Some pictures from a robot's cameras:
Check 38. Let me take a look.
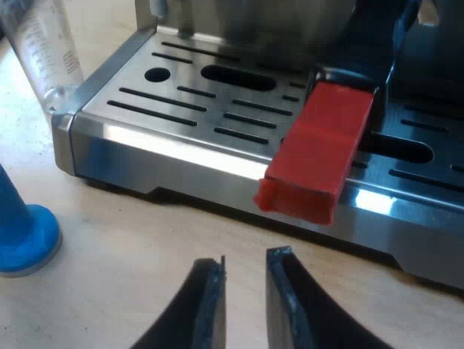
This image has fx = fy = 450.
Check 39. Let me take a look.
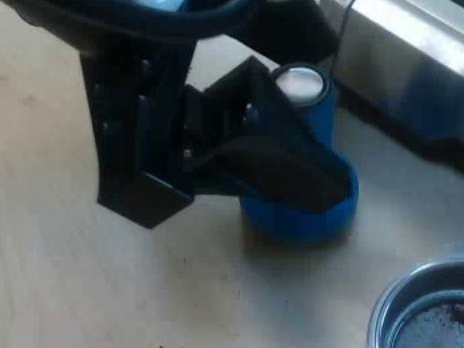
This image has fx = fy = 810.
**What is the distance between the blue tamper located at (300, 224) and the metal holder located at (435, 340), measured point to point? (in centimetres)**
The segment joining the blue tamper located at (300, 224) and the metal holder located at (435, 340) has a length of 8.2 cm.

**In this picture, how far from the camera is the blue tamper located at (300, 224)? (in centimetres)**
The blue tamper located at (300, 224) has a depth from the camera of 32.2 cm.

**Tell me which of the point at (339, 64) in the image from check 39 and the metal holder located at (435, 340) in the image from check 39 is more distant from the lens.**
From the camera's viewpoint, the farther of the point at (339, 64) in the image from check 39 and the metal holder located at (435, 340) in the image from check 39 is the point at (339, 64) in the image from check 39.

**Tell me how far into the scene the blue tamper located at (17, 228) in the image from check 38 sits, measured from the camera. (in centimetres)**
The blue tamper located at (17, 228) in the image from check 38 appears at a camera distance of 27.8 cm.

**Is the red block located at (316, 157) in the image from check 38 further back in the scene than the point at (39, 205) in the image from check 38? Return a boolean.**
False

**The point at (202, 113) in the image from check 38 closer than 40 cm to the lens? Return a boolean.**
True

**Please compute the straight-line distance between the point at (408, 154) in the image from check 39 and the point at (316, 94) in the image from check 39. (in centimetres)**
A string stretched from the point at (408, 154) in the image from check 39 to the point at (316, 94) in the image from check 39 would measure 8.8 cm.

